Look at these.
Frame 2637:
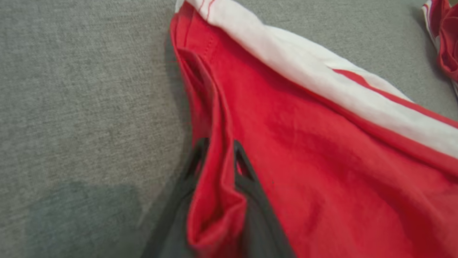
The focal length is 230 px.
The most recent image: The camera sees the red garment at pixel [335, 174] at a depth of 12.4 centimeters.
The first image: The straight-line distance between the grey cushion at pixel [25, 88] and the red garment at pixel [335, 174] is 14.5 centimeters.
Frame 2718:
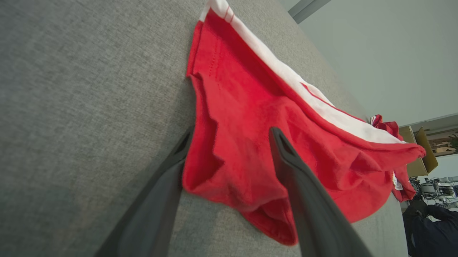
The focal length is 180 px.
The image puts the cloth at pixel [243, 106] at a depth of 13.1 centimeters.
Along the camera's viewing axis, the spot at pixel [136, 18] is 10.0 centimeters out.
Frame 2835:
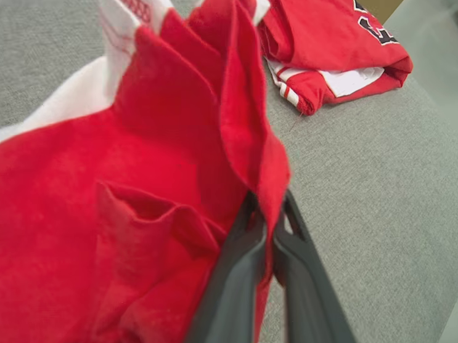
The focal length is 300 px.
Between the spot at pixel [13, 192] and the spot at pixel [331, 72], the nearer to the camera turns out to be the spot at pixel [13, 192].
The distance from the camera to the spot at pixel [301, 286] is 6.9 centimeters.
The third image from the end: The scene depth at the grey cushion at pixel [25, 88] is 8.2 centimeters.
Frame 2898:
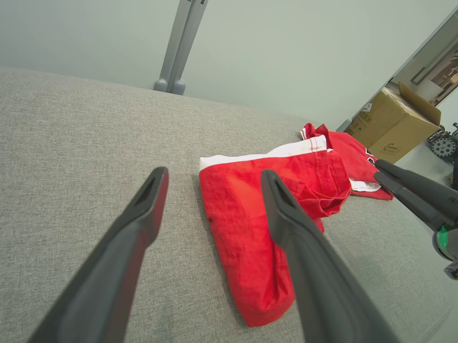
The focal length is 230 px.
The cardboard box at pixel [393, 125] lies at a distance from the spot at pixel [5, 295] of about 123.6 centimeters.
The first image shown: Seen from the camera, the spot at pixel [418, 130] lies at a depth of 14.1 centimeters.
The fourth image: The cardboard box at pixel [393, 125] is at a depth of 100.9 centimeters.
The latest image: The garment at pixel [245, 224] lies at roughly 22.2 centimeters from the camera.
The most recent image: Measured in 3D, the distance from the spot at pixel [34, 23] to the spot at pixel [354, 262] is 71.8 centimeters.
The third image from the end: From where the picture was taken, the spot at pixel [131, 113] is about 8.7 centimeters away.
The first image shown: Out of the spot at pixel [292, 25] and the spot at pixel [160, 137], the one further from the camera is the spot at pixel [292, 25].
